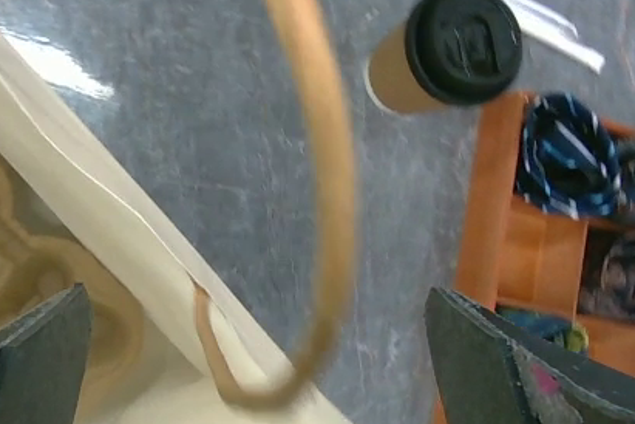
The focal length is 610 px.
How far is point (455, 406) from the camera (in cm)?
12.9
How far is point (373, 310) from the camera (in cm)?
49.5
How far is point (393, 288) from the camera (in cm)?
50.2
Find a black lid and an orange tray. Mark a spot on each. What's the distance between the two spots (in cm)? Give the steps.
Black lid: at (461, 33), depth ≈ 40.5 cm
Orange tray: at (519, 251), depth ≈ 54.1 cm
Difference in the image plane ≈ 18.0 cm
Depth difference = 54.1 − 40.5 = 13.6 cm
Total distance = √(difference in the image plane² + depth difference²) = √(18.0² + 13.6²) = 22.6 cm
